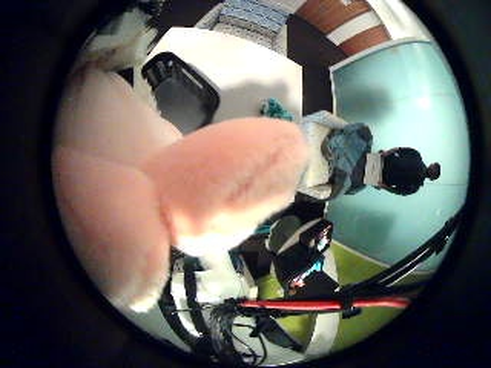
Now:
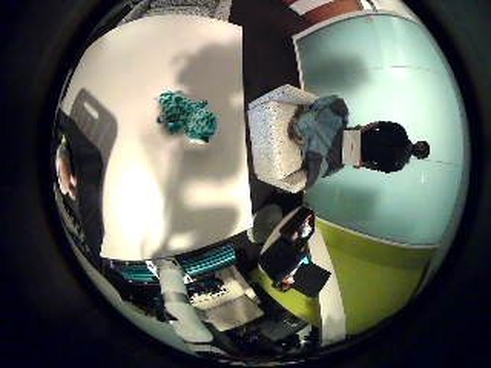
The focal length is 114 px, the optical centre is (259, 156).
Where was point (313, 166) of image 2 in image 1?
[338, 181]
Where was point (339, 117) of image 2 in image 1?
[364, 142]
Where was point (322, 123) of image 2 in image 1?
[350, 145]
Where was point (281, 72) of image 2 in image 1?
[318, 98]
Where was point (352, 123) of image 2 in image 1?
[375, 148]
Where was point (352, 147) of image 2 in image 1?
[373, 168]
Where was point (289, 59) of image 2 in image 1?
[325, 87]
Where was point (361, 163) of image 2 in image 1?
[380, 184]
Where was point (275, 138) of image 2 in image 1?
[310, 151]
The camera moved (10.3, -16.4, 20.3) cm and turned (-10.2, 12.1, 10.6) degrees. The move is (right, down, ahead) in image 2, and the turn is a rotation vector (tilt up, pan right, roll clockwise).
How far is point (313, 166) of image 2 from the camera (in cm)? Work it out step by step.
Match in image 1: (338, 181)
Lens distortion: too large to triangulate
Depth by eye ≈ 94.1 cm
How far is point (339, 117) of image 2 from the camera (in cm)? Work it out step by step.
Match in image 1: (364, 142)
Lens distortion: too large to triangulate
Depth by eye ≈ 87.5 cm
